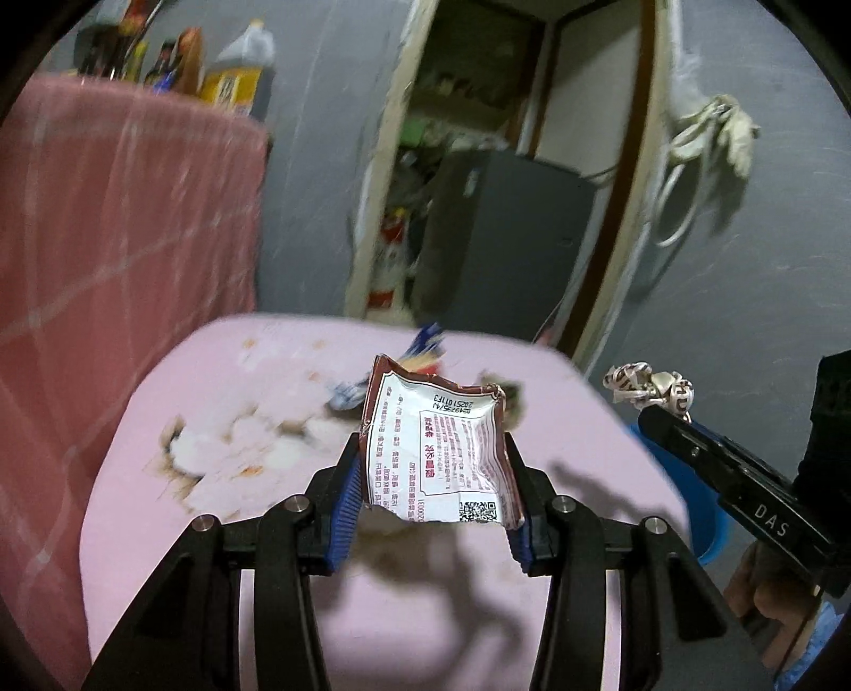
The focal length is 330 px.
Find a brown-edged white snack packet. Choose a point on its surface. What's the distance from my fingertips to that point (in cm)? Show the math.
Where the fingertips would meet: at (426, 443), depth ≈ 13.1 cm
Brown-edged white snack packet: at (432, 437), depth ≈ 10.7 cm
Forward = object depth − fingertip depth = 10.7 − 13.1 = -2.4 cm
Right of the fingertips ≈ 0.2 cm
Down from the fingertips ≈ -0.8 cm
Distance = √(forward² + right² + down²) = √((-2.4)² + 0.2² + (-0.8)²) = 2.5 cm
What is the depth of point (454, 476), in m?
0.097
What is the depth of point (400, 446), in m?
0.103
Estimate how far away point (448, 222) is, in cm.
122.0
